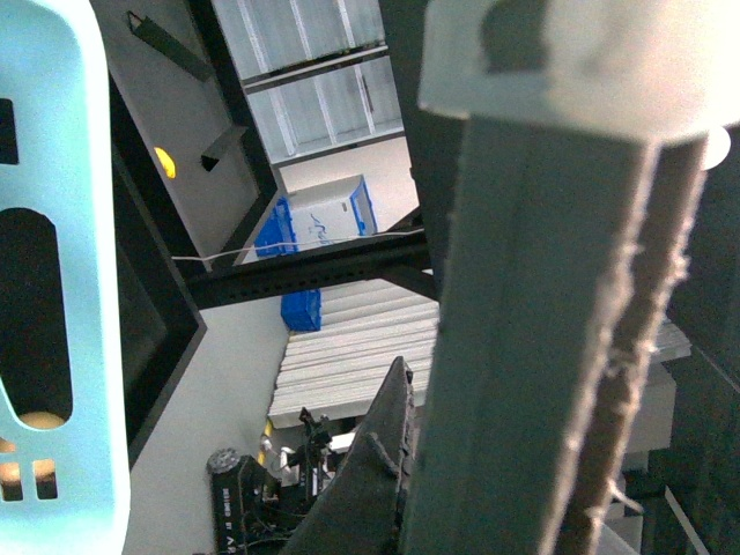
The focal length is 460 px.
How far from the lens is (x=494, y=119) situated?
66mm

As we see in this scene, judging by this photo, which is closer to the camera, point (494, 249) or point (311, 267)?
point (494, 249)

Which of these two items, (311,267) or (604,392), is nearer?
(604,392)

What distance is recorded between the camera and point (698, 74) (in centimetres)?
6.8

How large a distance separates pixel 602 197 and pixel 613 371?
0.092 feet

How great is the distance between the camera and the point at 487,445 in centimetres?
7.1

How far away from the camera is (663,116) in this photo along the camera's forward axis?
2.55 inches

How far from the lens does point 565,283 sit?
0.216 feet

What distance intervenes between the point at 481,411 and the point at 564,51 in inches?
2.15

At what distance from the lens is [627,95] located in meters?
0.064

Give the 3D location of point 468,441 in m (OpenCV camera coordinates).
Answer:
(0.015, 0.024, 0.071)

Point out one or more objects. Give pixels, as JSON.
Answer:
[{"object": "basket wall", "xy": [57, 290]}]

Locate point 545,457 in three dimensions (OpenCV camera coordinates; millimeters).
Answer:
(26, 26, 69)

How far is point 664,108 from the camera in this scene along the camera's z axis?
65 millimetres

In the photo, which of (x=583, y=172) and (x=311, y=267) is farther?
(x=311, y=267)

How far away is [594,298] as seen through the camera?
0.065 meters

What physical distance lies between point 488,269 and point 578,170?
0.018 m
